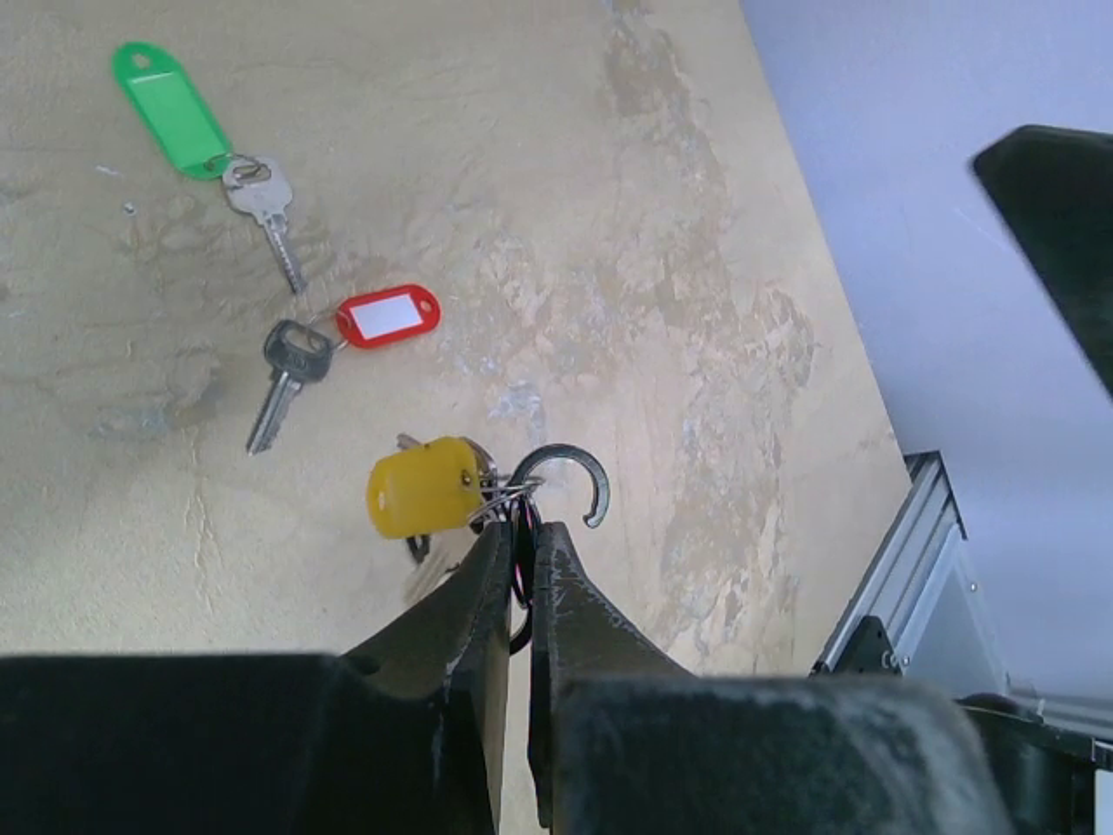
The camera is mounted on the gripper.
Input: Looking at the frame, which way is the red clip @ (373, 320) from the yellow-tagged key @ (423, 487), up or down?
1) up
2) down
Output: 1)
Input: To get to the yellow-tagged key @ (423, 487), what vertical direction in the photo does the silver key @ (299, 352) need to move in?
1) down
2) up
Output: 1)
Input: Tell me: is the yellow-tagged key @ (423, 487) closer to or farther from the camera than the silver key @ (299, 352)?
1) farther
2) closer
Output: 2)
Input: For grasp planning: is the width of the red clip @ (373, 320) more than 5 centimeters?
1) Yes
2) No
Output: 2)
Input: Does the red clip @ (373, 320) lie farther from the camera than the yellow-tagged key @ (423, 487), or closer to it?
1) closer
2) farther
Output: 2)
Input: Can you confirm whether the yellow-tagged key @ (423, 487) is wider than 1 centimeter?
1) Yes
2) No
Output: 1)
